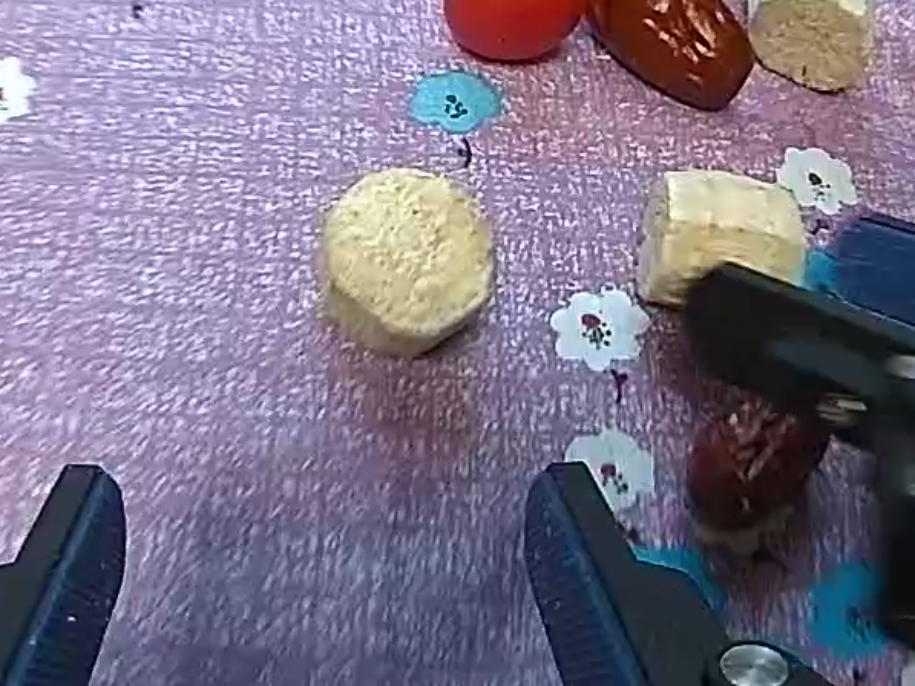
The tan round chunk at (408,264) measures 3.1 cm across.
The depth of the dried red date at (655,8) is 20.3 cm.
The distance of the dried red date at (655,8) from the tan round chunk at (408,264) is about 9.2 cm.
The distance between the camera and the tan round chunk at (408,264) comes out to 16.5 cm.
